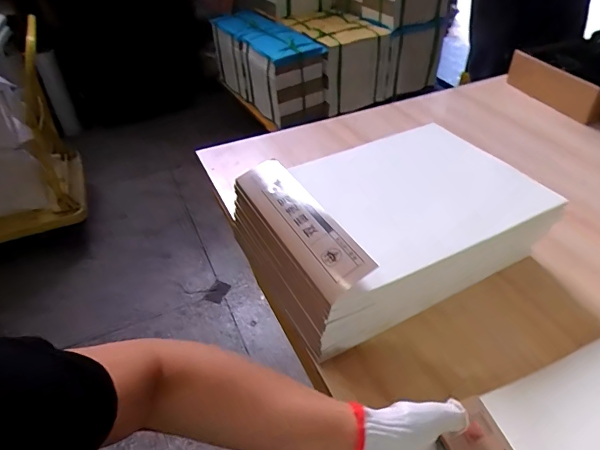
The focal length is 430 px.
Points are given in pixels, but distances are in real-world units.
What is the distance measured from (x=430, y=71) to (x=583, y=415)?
225.7cm

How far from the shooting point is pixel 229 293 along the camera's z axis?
1.682 m

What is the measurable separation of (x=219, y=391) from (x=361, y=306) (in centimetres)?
18.6

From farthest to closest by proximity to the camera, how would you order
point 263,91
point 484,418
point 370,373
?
point 263,91 → point 370,373 → point 484,418

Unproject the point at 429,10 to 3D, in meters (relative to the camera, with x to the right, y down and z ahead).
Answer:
(0.651, -1.080, 2.158)

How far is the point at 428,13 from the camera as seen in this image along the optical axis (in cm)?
215.6

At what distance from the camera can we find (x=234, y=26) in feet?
6.887

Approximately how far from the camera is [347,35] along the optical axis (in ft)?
6.749

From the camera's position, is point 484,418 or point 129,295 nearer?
point 484,418

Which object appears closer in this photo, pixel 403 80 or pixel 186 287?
pixel 186 287

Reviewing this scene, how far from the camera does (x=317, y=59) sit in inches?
79.41

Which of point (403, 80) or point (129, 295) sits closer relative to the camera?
point (129, 295)

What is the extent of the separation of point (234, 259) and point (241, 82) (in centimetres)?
101.6

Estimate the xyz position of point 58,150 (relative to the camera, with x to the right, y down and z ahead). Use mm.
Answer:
(-1188, -365, 2110)

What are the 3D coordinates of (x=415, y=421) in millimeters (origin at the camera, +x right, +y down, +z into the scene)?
(102, 172, 377)

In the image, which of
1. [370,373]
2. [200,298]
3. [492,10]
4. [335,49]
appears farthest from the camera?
[335,49]

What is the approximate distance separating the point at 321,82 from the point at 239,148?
4.272 feet

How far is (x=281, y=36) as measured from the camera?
224.0 cm

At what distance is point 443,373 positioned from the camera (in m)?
0.551

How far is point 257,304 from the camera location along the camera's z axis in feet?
5.376

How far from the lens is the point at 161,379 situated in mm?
357

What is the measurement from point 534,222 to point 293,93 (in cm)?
169.2

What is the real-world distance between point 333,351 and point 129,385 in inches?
9.65
